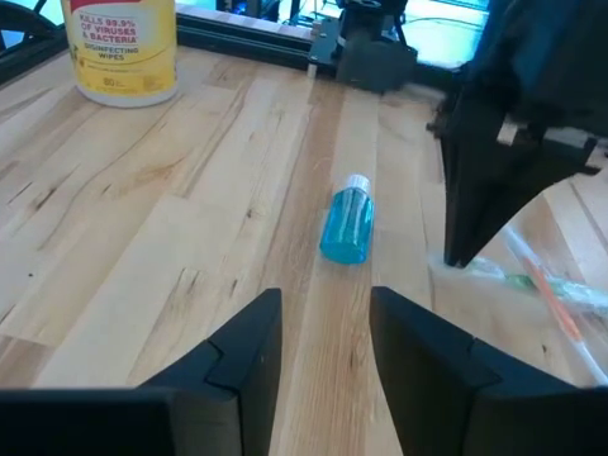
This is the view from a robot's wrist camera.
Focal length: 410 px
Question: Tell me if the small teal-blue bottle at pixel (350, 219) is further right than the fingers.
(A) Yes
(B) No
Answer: A

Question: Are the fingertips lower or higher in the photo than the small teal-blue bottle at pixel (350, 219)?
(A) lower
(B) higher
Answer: A

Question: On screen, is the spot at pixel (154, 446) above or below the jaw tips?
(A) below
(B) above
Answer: A

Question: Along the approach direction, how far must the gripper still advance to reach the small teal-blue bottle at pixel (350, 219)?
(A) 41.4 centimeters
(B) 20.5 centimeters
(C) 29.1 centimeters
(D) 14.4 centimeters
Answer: B

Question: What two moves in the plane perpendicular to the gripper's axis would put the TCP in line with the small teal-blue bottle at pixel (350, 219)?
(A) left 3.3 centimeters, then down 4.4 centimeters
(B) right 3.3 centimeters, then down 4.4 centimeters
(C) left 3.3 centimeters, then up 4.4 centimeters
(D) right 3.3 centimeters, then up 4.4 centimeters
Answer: B

